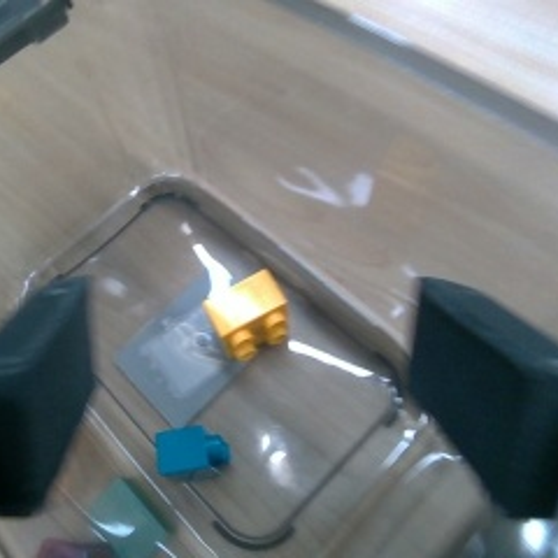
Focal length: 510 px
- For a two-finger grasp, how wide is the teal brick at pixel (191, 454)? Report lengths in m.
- Around 0.018 m.
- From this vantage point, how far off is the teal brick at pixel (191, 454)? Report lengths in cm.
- Around 18.9 cm.
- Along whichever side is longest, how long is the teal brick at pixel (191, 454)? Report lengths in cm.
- Around 2.9 cm.
